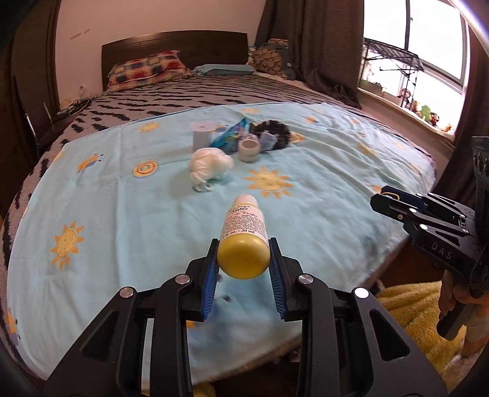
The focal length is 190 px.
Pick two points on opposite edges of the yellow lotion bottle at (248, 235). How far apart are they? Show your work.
Real span ≈ 2.8 cm
Opposite edges: (220, 239), (267, 234)
Span in the image = sqrt((267 - 220)^2 + (239 - 234)^2) = 47 px
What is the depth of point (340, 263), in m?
0.17
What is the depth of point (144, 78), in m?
1.06
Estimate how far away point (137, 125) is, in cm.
42.6
